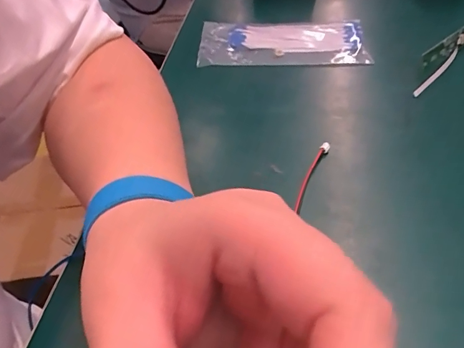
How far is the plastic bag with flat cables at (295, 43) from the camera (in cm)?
40.9
